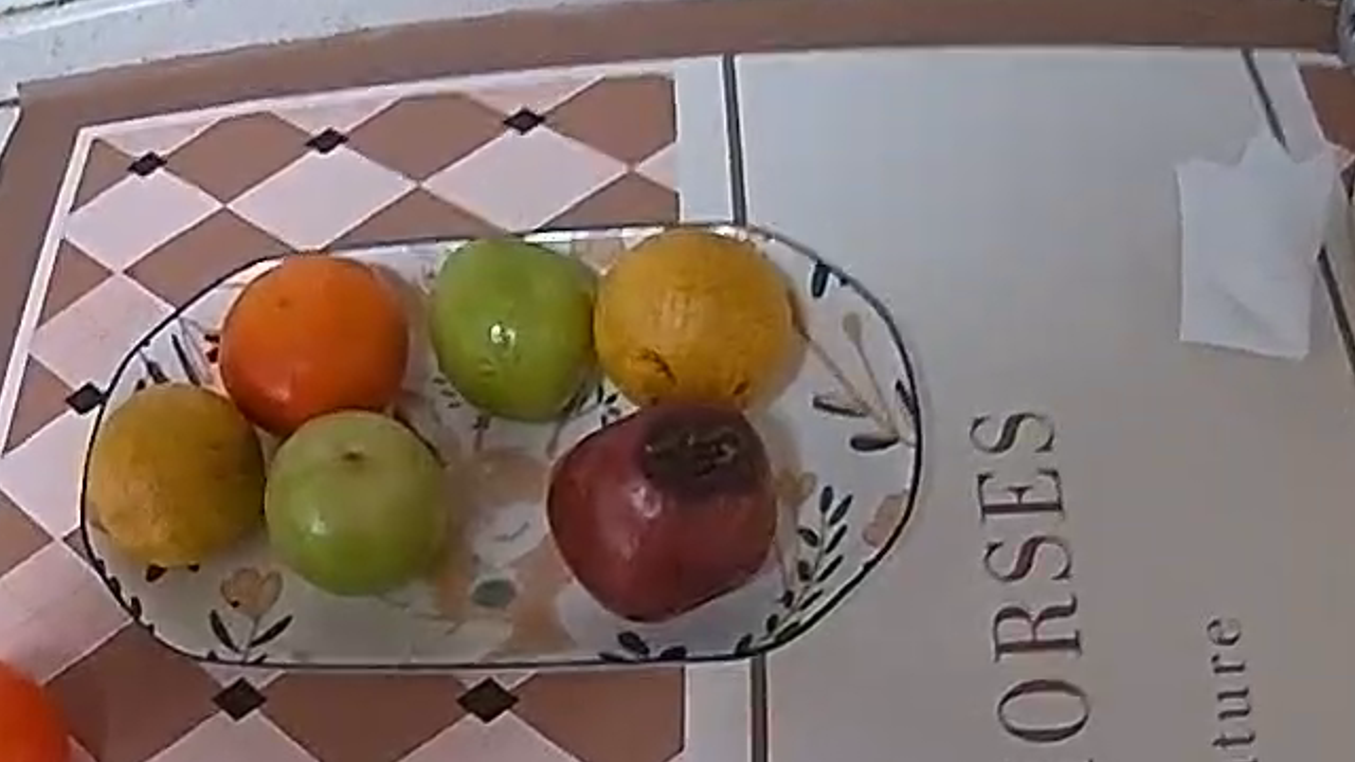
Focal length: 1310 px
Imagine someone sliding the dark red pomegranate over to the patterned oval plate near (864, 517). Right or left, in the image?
right
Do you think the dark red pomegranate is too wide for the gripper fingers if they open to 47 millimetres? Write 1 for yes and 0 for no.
1
